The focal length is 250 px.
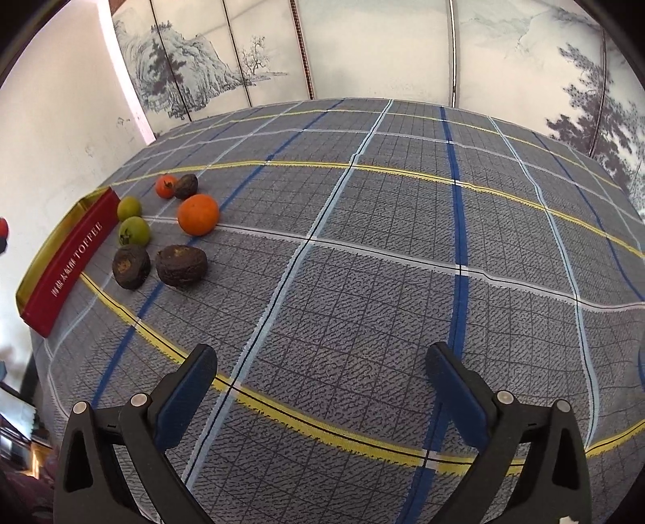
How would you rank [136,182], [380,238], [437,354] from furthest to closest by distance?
[136,182], [380,238], [437,354]

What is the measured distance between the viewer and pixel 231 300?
6.00 inches

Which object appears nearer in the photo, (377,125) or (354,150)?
(354,150)

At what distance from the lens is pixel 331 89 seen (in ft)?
2.281

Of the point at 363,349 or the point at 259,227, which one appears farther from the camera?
the point at 259,227

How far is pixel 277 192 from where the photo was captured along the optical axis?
22.3cm

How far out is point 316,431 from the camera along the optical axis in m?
0.098

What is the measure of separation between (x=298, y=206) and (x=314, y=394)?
15.0 centimetres

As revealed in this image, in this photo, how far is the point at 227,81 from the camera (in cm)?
92.7

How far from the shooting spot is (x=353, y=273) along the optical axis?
15.0 centimetres

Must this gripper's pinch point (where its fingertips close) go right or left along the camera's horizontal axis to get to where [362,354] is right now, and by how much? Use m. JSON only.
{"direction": "right", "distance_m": 0.019}

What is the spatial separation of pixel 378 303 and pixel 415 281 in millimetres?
28

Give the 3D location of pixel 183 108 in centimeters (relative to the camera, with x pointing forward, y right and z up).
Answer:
(111.7, -85.9, 103.9)

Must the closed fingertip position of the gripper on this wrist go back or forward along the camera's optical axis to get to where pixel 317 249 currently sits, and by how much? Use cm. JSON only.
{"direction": "forward", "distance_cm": 3.8}

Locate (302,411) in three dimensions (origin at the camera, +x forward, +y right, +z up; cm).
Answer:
(10.5, -0.9, -6.5)

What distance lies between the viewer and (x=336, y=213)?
19.0 cm

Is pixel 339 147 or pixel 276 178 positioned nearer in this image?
pixel 276 178

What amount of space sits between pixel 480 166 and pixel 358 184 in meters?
0.149

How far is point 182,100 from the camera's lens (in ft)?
3.498

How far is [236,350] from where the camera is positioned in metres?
0.130

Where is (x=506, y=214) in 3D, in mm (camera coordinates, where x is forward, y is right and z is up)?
(165, 158, 51)

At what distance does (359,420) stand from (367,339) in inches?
1.64

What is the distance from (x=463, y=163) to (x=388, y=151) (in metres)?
0.087

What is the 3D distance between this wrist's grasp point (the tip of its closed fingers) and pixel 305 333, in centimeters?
1.1

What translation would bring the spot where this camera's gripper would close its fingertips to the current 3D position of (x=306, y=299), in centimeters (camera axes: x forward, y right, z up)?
(1.5, -1.0, 2.2)

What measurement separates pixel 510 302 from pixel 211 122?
0.707 meters

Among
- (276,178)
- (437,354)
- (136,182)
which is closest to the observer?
(437,354)
